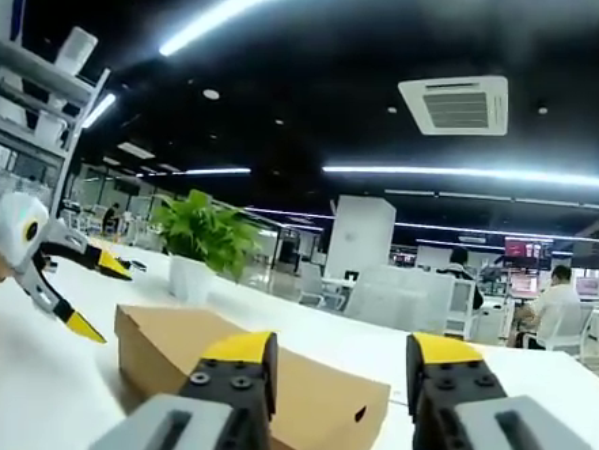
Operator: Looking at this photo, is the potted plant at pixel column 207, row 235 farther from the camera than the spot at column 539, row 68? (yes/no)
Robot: no
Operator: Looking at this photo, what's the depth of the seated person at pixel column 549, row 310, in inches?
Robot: 62.7 in
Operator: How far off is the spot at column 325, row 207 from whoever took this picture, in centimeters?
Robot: 541.5 cm
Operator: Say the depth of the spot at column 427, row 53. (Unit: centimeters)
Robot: 181.3 cm
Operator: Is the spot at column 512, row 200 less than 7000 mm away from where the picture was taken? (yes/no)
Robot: yes
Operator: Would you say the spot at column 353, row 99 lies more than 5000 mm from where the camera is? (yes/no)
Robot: no
